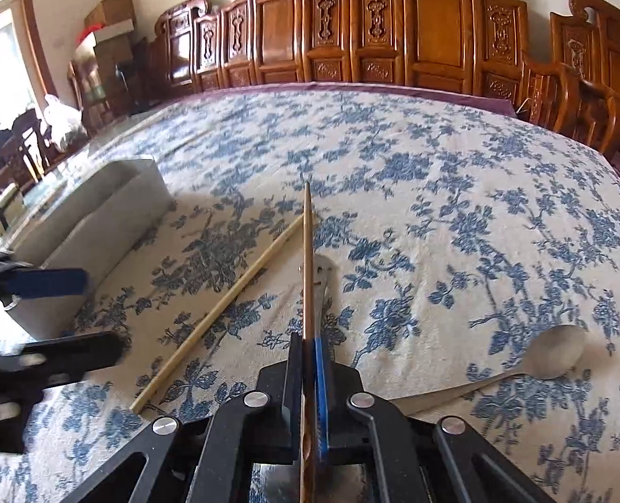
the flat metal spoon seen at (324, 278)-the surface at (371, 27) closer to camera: the flat metal spoon seen at (324, 278)
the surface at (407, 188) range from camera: 24.6 cm
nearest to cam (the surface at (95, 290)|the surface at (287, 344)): the surface at (287, 344)
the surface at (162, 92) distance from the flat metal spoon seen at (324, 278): 199.0 cm
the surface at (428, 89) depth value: 91.5 cm
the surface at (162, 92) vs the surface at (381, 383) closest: the surface at (381, 383)
